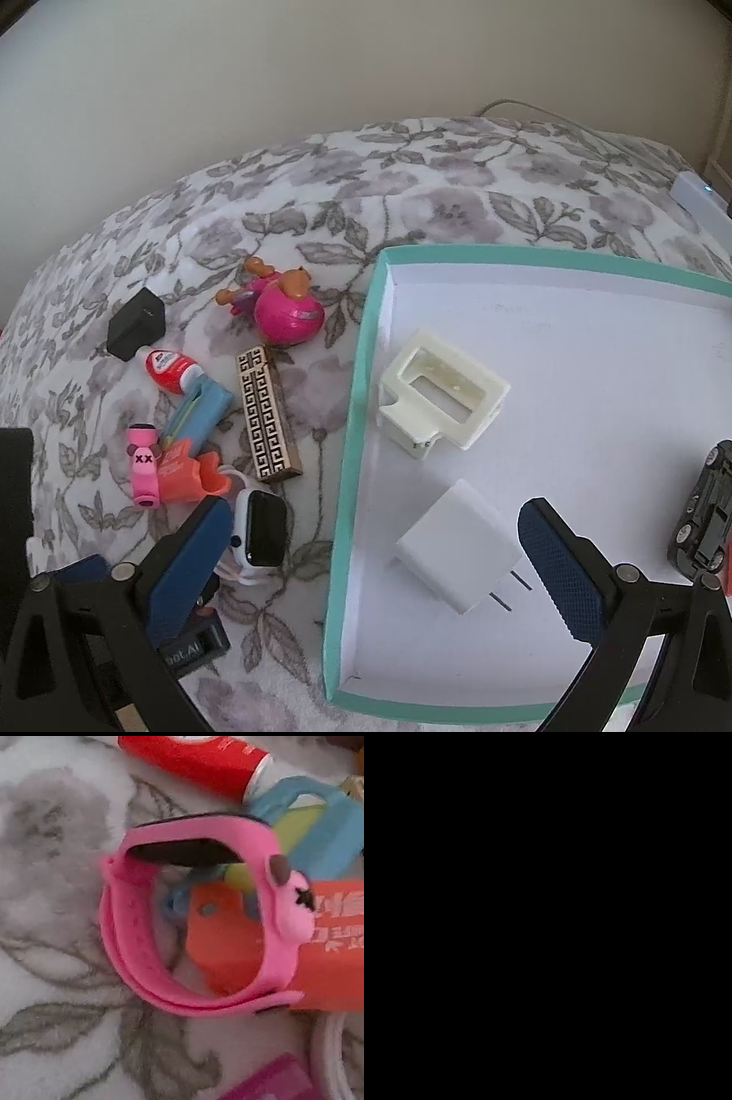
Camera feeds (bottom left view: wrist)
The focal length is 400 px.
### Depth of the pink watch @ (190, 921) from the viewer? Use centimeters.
10.4

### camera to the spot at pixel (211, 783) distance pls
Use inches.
5.2

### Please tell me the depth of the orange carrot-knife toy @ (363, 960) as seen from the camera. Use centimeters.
8.6

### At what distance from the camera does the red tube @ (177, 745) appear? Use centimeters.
12.9

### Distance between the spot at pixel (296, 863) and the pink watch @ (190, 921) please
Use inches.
1.4

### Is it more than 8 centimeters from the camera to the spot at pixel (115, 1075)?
Yep

